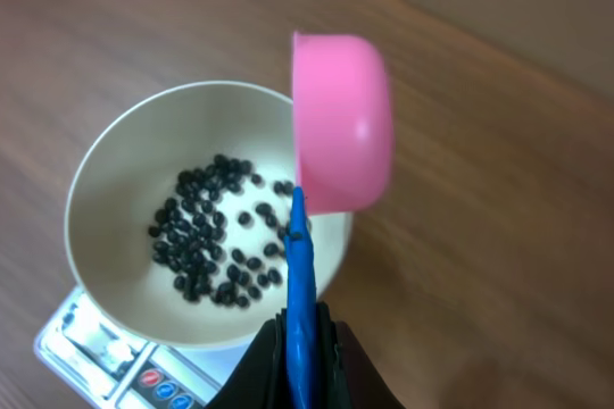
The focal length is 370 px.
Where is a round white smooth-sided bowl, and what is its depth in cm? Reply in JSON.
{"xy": [209, 118], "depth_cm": 26.5}
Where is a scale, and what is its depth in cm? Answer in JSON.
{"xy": [127, 373], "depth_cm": 26.1}
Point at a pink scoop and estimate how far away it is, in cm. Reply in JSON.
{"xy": [342, 115], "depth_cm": 13.0}
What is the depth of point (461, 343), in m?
0.286
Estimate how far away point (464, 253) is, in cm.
31.0
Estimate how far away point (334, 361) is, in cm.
7.4
